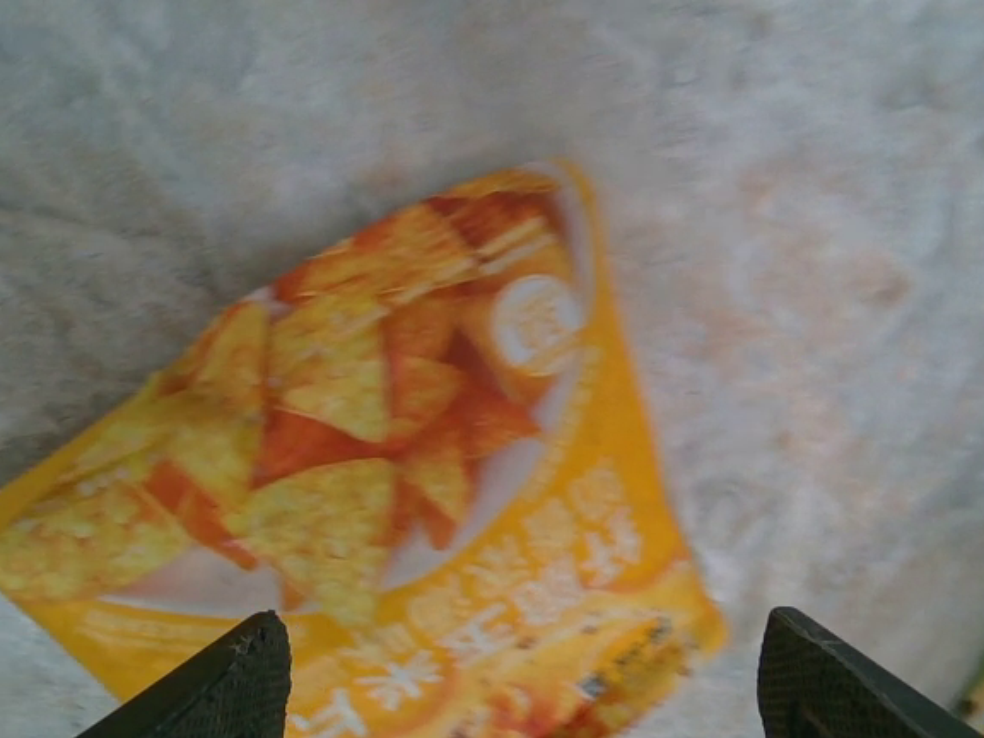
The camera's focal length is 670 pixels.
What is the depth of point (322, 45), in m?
0.119
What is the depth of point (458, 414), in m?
0.134
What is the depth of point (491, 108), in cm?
13.7
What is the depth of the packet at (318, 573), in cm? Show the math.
Real size ≈ 12.1 cm
Opposite edges: (108, 687), (637, 402)
Size in the image = √((637 - 108)² + (687 - 402)²) = 601 px
Distance = focal length · real size / size in the image = 670 · 12.1 / 601 = 13.5 cm
